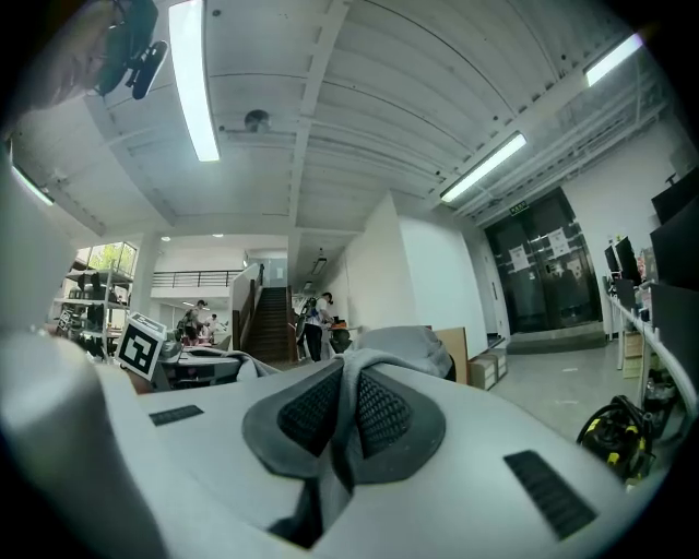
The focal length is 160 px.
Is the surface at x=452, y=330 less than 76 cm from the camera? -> no
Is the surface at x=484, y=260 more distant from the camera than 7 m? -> no
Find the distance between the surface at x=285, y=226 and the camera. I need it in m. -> The depth is 2.551 m.
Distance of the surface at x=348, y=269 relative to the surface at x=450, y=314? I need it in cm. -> Looks like 233.7 cm.
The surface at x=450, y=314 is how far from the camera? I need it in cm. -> 191.5 cm or so.
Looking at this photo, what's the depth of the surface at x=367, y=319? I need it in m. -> Estimated at 2.891 m.
